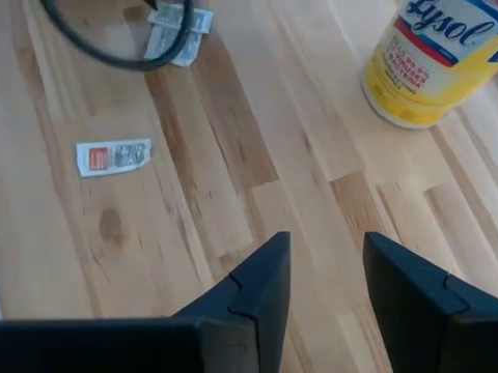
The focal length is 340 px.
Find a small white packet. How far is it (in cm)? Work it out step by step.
Pixel: (110, 156)
Endpoints: (77, 160), (149, 155)
Apparent span = sqrt((149 - 77)^2 + (160 - 155)^2) = 72 px
Real span: about 6.1 cm
Distance from the camera = focal length * real span / apparent span = 340 * 6.1 / 72 = 28.8 cm
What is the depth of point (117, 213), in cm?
28.9
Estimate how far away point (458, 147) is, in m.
0.371
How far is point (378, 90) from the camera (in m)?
0.340
